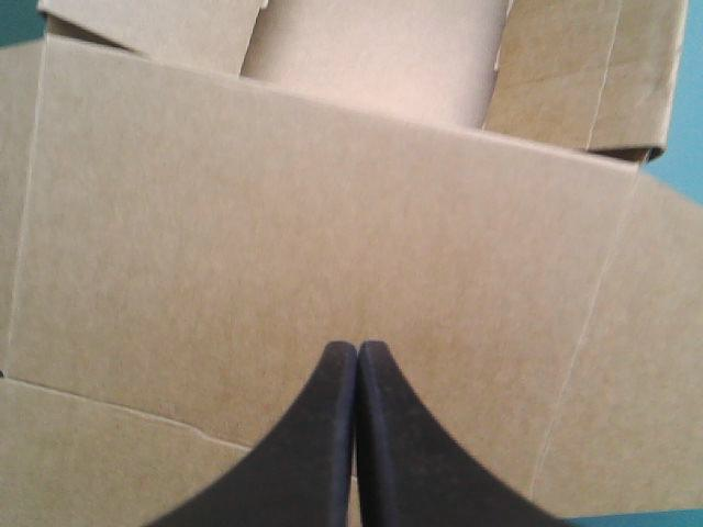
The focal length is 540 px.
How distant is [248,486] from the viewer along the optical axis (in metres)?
0.067

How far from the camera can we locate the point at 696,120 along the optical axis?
1.090 ft

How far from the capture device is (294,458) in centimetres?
7.4

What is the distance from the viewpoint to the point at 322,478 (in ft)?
0.228

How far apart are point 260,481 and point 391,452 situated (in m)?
0.019

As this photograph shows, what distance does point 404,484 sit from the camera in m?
0.068

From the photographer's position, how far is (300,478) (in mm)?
69

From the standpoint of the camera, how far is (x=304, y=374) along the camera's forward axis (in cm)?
20.6

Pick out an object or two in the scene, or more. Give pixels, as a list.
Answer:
- tray (375, 54)
- flat lid (330, 210)

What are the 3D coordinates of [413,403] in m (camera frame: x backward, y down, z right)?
(-0.092, 0.028, 0.011)

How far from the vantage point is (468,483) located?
0.226ft

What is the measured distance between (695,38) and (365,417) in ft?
1.185

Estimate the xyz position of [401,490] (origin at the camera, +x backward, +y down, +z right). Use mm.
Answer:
(-67, 31, 6)
